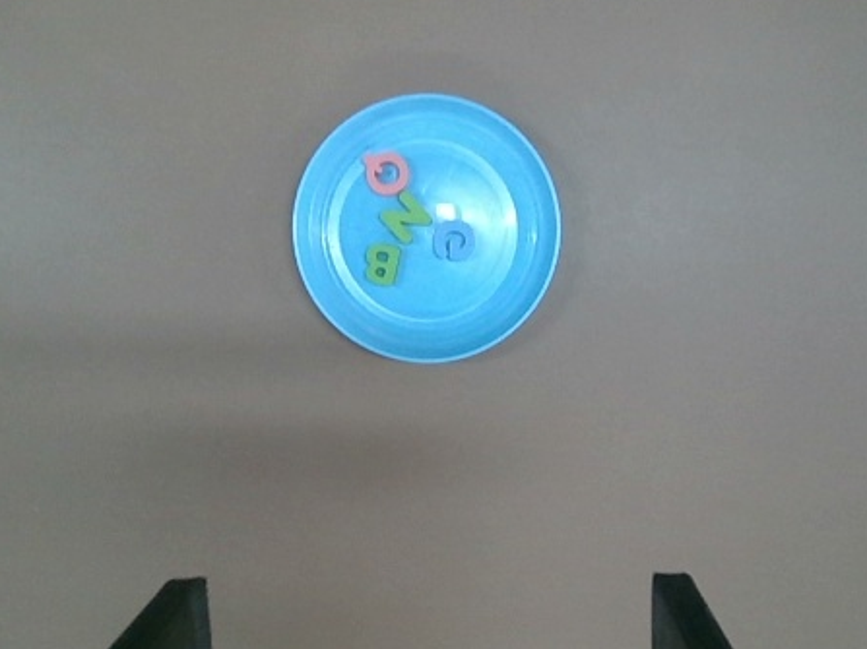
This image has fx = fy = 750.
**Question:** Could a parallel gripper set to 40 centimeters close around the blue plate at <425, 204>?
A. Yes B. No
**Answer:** A

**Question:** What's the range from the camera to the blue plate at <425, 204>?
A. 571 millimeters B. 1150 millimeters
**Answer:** A

